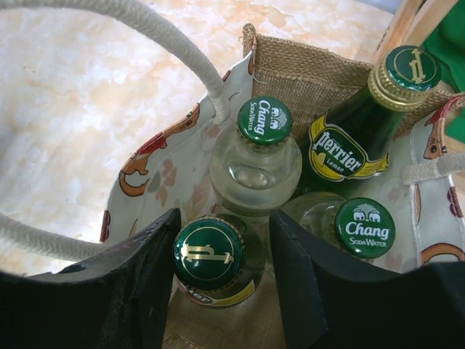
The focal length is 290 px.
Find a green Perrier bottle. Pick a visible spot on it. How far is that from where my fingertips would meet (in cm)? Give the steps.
Where the fingertips would meet: pixel (225, 215), depth ~ 14.9 cm
Green Perrier bottle: pixel (346, 145), depth ~ 17.4 cm
Forward = object depth - fingertip depth = 17.4 - 14.9 = 2.5 cm
Right of the fingertips ~ 7.3 cm
Down from the fingertips ~ -3.9 cm
Total distance = sqrt(forward**2 + right**2 + down**2) = sqrt(2.5**2 + 7.3**2 + (-3.9)**2) = 8.6 cm
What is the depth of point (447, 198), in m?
0.149
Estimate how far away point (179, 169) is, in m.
0.204
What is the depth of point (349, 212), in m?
0.124
